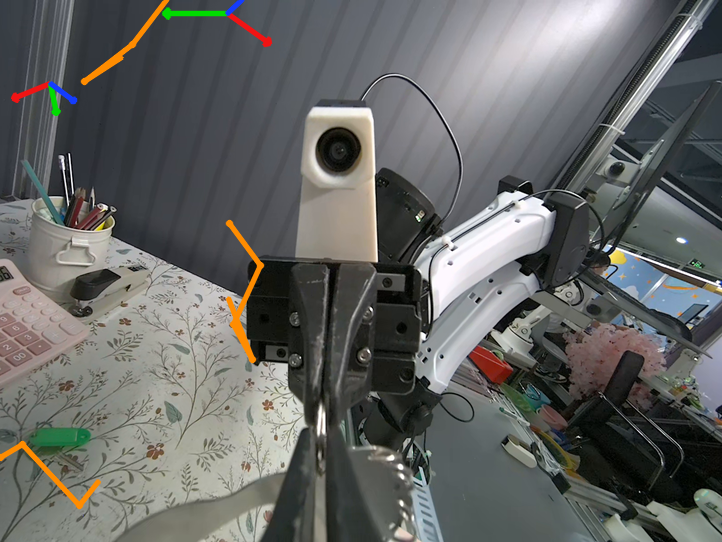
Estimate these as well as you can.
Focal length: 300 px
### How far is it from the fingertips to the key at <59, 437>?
Something like 34.2 cm.

